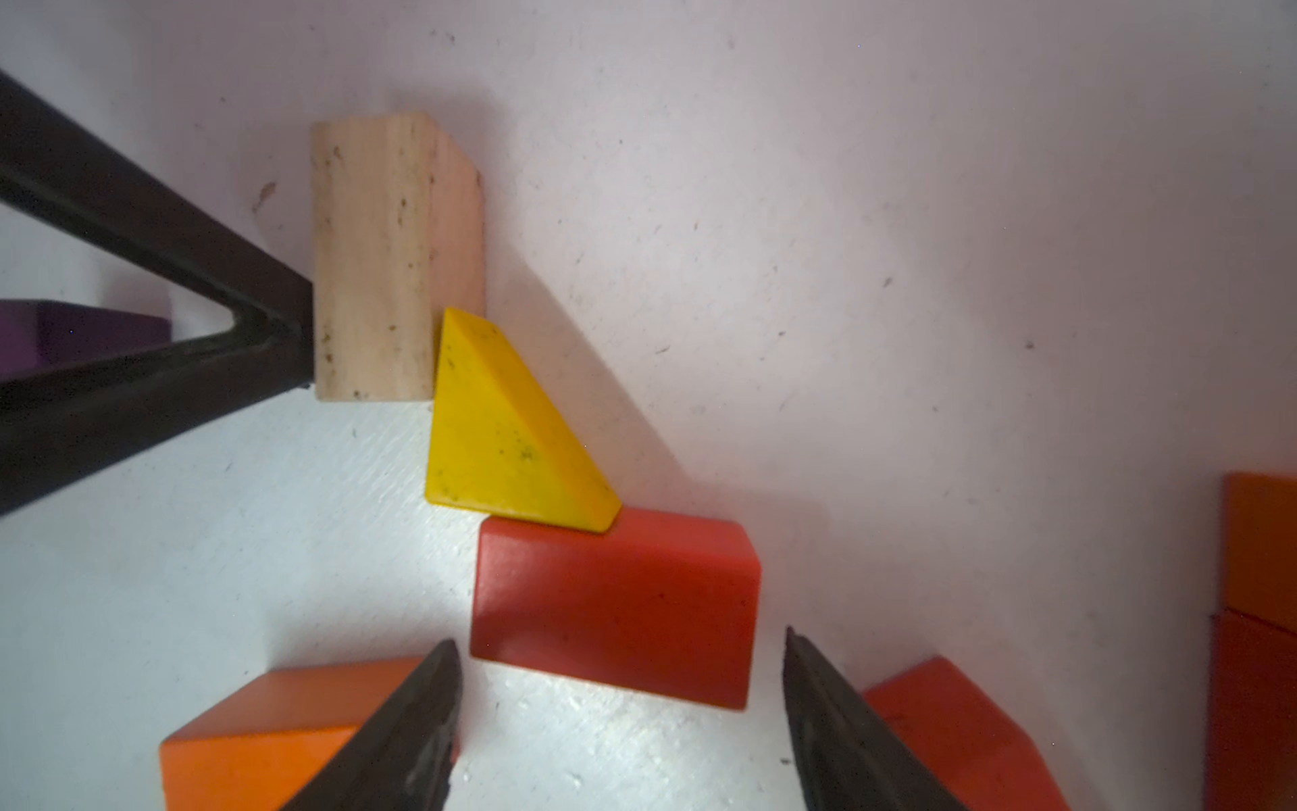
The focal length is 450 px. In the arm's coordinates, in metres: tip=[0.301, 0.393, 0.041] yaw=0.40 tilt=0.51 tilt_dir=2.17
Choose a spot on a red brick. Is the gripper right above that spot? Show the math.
Red brick: at (617, 603)
Spot straight below the gripper: (632, 664)
Offset right in the picture ≈ -0.003 m
Offset up in the picture ≈ 0.012 m
Picture right, in the arm's axes = (cos(yaw), sin(yaw)) = (cos(0.40), sin(0.40)) = (0.921, 0.389)
Picture up, in the arm's axes = (-sin(yaw), cos(yaw)) = (-0.389, 0.921)
Move = offset right × picture right + offset up × picture up = -0.003 × (0.921, 0.389) + 0.012 × (-0.389, 0.921) = (-0.007, 0.010) m
New position = tip + move = (0.301, 0.393) + (-0.007, 0.010) = (0.294, 0.403) m
Distance to move = √((-0.007)² + 0.010²) = 0.012 m
Lined up (within 0.02 m)? 0.012 < 0.02, so yes
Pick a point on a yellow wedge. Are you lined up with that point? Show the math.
Yellow wedge: at (505, 434)
Spot straight below the gripper: (632, 664)
Offset right in the picture ≈ -0.028 m
Offset up in the picture ≈ 0.045 m
Picture right, in the arm's axes = (cos(yaw), sin(yaw)) = (cos(0.40), sin(0.40)) = (0.921, 0.389)
Picture up, in the arm's axes = (-sin(yaw), cos(yaw)) = (-0.389, 0.921)
Move = offset right × picture right + offset up × picture up = -0.028 × (0.921, 0.389) + 0.045 × (-0.389, 0.921) = (-0.043, 0.031) m
New position = tip + move = (0.301, 0.393) + (-0.043, 0.031) = (0.258, 0.424) m
Distance to move = √((-0.043)² + 0.031²) = 0.053 m
Lined up (within 0.02 m)? 0.053 ≥ 0.02, so no
